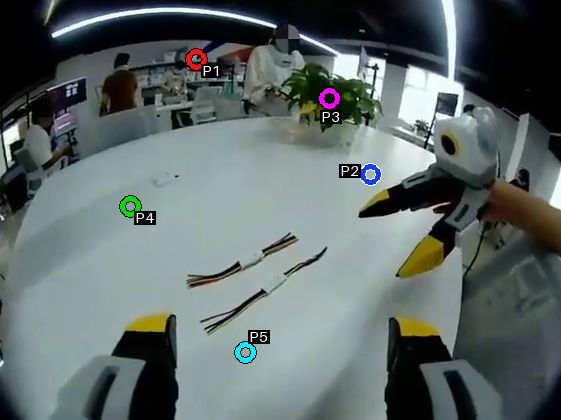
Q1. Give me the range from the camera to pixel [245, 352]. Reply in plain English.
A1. Pixel [245, 352] has a depth from the camera of 0.151 m.

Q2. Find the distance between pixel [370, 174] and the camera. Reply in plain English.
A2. From the viewpoint of this photo, pixel [370, 174] is 0.562 m away.

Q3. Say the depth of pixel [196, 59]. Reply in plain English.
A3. Relative to the camera, pixel [196, 59] sits at a depth of 4.188 m.

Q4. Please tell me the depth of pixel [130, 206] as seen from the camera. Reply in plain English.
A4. The z-distance from the camera to pixel [130, 206] is 0.319 m.

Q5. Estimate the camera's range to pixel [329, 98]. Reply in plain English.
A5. The distance between the lens and pixel [329, 98] is 0.629 m.

